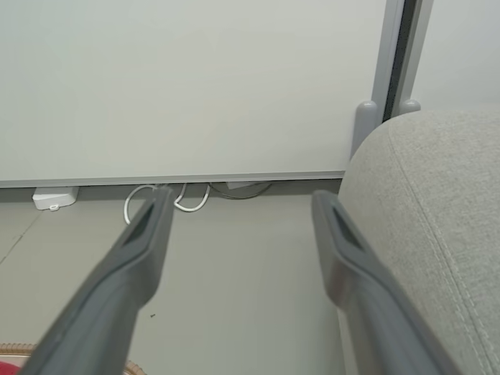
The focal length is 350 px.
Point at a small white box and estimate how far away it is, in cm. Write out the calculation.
Pixel: (52, 197)
Edges: (32, 199), (75, 198)
Apparent size = √((75 − 32)² + (199 − 198)²) = 43 px
Actual size ≈ 9.9 cm
Distance = focal length × actual size ÷ apparent size = 350 × 9.9 ÷ 43 = 80.6 cm
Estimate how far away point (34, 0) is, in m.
0.579
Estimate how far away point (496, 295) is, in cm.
20.1
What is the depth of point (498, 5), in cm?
55.7
